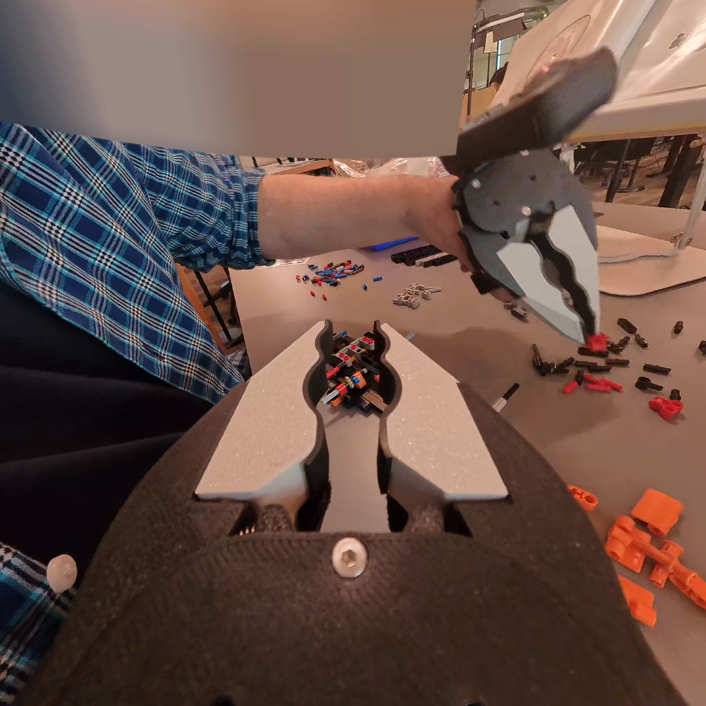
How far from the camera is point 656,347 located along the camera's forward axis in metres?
0.273

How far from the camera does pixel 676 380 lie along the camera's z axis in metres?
0.240

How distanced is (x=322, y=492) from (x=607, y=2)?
0.626m

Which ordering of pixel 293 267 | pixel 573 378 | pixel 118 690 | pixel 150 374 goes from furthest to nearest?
1. pixel 293 267
2. pixel 573 378
3. pixel 150 374
4. pixel 118 690

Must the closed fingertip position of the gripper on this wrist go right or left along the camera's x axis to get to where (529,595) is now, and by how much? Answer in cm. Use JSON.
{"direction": "right", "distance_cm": 2.7}

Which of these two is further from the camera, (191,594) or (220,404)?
(220,404)

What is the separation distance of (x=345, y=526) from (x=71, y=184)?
0.920 feet

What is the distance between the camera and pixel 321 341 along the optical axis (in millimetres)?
117

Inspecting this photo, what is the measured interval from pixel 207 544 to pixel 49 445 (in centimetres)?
16.3

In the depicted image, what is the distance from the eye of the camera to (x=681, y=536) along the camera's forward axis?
0.162 m

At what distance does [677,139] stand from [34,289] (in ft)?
16.041

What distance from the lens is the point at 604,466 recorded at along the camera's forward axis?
0.199m

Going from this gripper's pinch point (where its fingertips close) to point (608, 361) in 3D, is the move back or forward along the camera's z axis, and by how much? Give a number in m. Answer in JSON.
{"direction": "forward", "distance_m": 0.113}

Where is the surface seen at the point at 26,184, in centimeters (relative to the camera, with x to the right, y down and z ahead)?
(-18.0, -9.3, 16.3)

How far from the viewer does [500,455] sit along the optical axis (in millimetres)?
72

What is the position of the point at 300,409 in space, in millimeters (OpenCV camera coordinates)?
(-15, 16, 84)

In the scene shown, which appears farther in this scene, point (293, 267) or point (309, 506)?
point (293, 267)

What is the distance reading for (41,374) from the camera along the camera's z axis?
155 mm

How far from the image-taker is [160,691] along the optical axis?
0.121 ft

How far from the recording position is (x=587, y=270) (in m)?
0.225

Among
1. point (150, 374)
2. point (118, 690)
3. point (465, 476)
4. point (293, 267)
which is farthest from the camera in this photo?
point (293, 267)

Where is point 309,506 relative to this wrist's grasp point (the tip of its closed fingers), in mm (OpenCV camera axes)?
(-32, 125, 61)

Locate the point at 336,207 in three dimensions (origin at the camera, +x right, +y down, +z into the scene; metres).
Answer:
(-0.018, -0.156, 0.317)

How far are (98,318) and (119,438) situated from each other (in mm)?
77

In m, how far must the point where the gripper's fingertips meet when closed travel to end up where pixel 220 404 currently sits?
0.083

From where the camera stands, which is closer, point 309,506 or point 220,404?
point 220,404

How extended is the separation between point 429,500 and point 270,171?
7.589 ft
